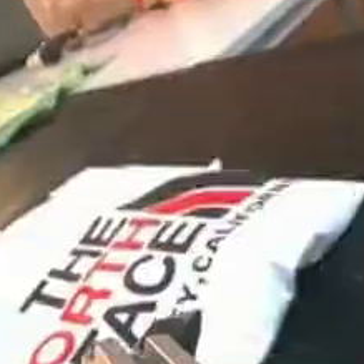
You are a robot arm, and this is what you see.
sensor-to-point (77, 73) distance (cm): 107.7
sensor-to-T-shirt near (162, 278) distance (cm): 33.2
sensor-to-point (334, 107) distance (cm): 46.8
sensor-to-point (349, 35) distance (cm): 60.1
